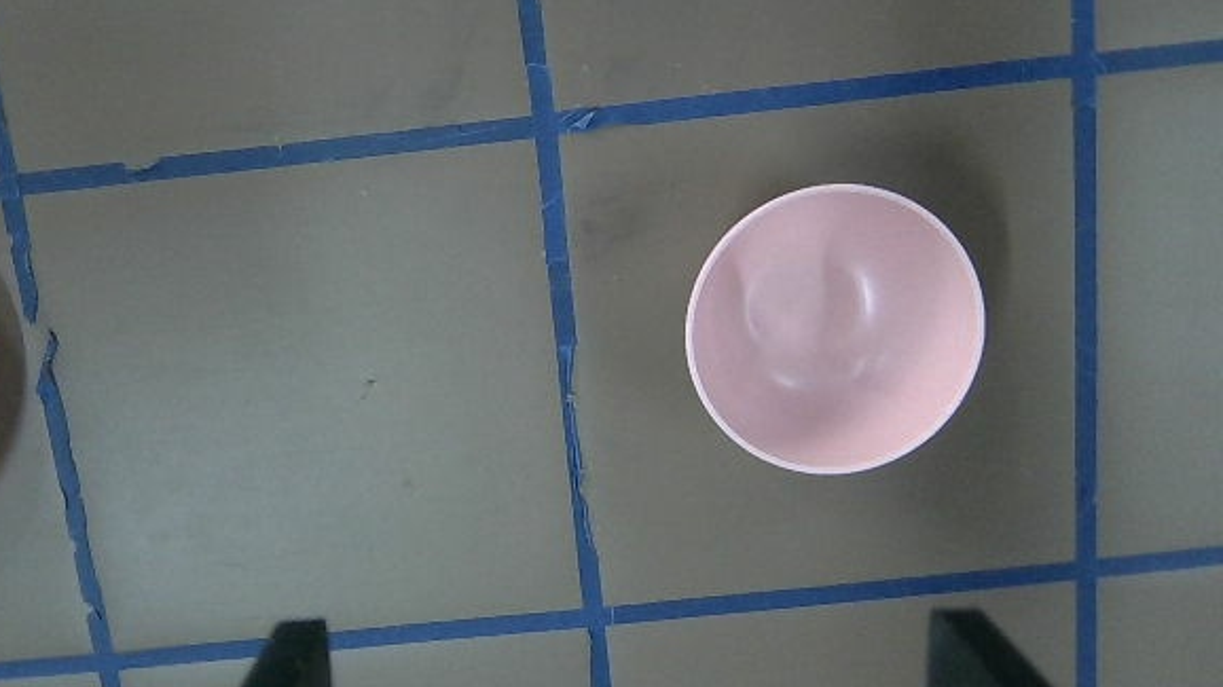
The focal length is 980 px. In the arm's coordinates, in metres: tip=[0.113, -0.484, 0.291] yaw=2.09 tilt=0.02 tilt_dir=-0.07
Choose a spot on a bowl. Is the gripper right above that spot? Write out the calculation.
Bowl: pixel (834, 311)
Going straight down, the gripper lands at: (588, 334)
Offset right in the picture ~ 0.110 m
Offset up in the picture ~ 0.009 m
Picture right, in the arm's axes = (cos(yaw), sin(yaw)) = (cos(2.09), sin(2.09)) = (-0.496, 0.868)
Picture up, in the arm's axes = (-sin(yaw), cos(yaw)) = (-0.868, -0.496)
Move = offset right * picture right + offset up * picture up = 0.110 * (-0.496, 0.868) + 0.009 * (-0.868, -0.496) = (-0.062, 0.091) m
New position = tip + move = (0.113, -0.484) + (-0.062, 0.091) = (0.051, -0.393) m
Distance to move = sqrt((-0.062)**2 + 0.091**2) = 0.110 m
Lined up (within 0.02 m)? 0.110 >= 0.02, so no
